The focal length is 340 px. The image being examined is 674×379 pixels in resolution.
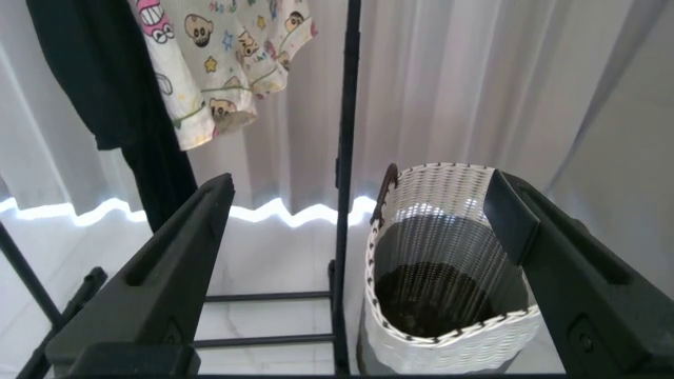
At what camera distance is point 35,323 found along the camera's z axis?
88.7 centimetres

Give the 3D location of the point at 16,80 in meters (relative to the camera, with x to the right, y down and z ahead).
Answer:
(-0.998, -0.340, 1.043)

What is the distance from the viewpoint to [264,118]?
119.5 centimetres

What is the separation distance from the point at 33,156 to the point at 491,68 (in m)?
1.630

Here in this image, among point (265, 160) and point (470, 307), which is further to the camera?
point (265, 160)

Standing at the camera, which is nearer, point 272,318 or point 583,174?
point 272,318

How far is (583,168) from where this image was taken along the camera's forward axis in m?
1.277

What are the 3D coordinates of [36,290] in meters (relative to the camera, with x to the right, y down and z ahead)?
(-0.719, 0.242, 0.802)

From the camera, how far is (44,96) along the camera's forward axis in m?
1.082

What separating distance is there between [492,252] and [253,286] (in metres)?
0.703

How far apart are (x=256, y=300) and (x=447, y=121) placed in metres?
0.902

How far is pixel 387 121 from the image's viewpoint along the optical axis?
1.245 meters

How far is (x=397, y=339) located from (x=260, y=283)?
0.696m

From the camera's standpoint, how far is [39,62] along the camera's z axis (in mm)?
1026

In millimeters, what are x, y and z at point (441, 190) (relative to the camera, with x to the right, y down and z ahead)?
(269, 2, 866)

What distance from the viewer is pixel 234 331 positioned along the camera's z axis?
928 millimetres

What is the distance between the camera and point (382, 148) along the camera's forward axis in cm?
130.4

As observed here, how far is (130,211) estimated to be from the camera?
4.226 ft

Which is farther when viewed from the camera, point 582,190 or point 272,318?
point 582,190

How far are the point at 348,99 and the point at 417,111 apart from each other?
590 millimetres

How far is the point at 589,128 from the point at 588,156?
0.102m
